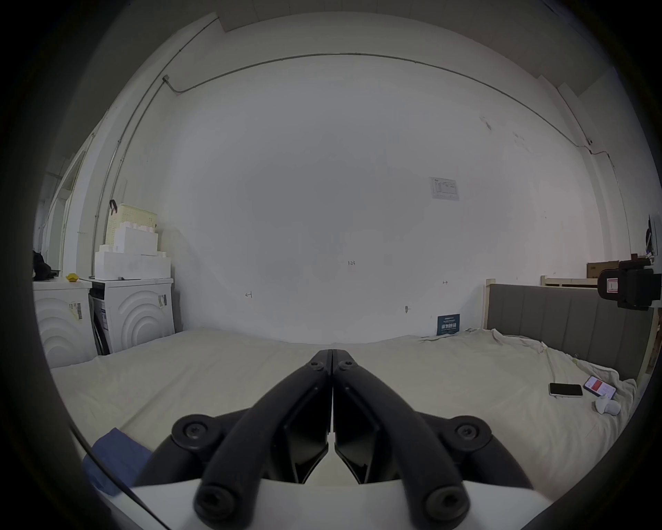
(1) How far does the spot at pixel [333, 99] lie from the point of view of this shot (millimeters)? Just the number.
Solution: 1202
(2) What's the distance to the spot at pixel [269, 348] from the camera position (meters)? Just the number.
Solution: 0.930
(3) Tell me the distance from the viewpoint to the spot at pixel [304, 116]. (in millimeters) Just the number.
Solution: 1202
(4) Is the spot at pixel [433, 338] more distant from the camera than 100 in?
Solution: nope
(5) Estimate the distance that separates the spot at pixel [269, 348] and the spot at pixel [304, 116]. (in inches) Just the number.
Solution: 62.8
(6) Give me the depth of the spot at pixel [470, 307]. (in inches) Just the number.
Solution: 43.2
